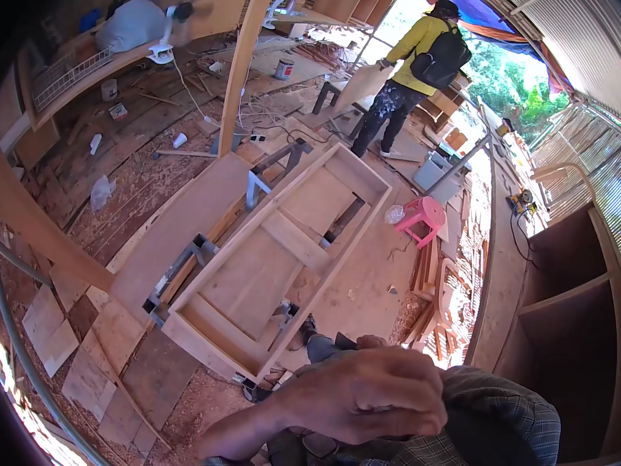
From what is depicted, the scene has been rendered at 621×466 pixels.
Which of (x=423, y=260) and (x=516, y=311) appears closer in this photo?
(x=516, y=311)

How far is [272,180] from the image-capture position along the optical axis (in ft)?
4.915

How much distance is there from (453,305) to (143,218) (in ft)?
7.383

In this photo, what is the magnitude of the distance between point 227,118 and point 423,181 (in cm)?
177.1

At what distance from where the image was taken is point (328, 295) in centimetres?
133.7

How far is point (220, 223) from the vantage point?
1247 millimetres

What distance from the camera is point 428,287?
1508 mm

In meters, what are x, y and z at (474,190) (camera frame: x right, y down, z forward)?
(2.121, -0.576, 2.530)

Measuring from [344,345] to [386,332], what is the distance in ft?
2.670

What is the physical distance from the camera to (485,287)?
576 millimetres

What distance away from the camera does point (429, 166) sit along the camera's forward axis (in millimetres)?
1911

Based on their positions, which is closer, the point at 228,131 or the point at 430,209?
the point at 228,131

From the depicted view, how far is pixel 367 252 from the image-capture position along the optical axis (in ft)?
5.011

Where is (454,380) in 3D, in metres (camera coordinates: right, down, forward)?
(0.203, 0.215, 0.248)

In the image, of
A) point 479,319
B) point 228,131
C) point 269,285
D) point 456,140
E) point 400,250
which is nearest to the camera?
point 479,319

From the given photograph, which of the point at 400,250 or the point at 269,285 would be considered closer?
the point at 269,285

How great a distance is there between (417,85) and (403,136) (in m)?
1.254

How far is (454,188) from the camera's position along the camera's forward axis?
1821 millimetres

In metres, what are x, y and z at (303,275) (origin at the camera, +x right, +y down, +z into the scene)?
(-0.042, 0.240, 1.327)

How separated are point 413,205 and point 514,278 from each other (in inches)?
46.88

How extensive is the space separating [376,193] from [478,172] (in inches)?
116.95

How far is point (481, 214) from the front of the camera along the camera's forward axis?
7.516ft

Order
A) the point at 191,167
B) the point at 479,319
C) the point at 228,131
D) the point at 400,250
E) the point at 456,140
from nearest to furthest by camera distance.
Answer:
1. the point at 479,319
2. the point at 228,131
3. the point at 191,167
4. the point at 400,250
5. the point at 456,140
